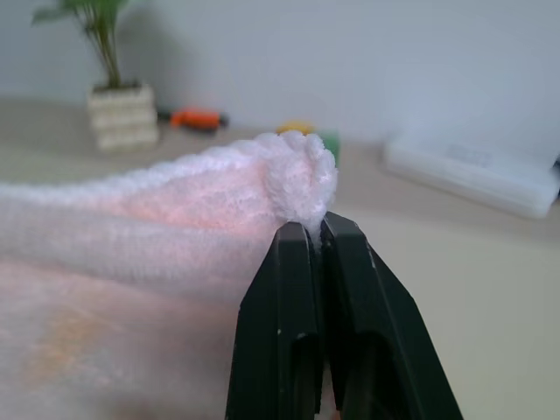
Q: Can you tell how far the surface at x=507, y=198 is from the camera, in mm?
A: 402 millimeters
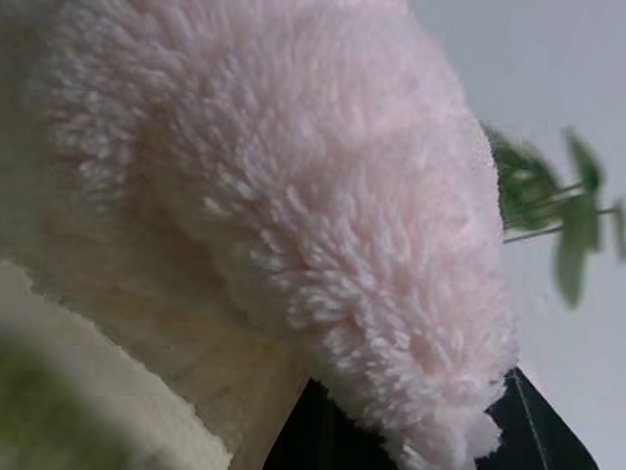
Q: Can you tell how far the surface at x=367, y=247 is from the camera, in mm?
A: 62 millimeters
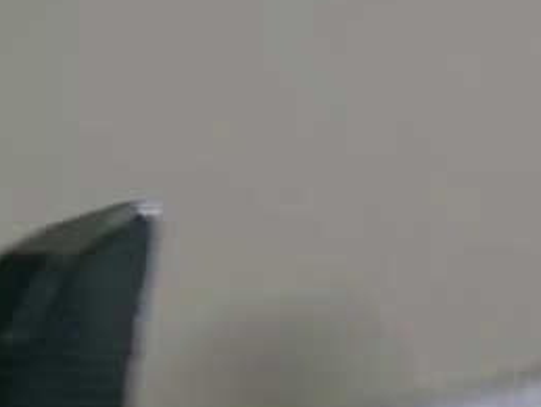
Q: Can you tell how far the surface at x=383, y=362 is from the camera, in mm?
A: 142 millimeters
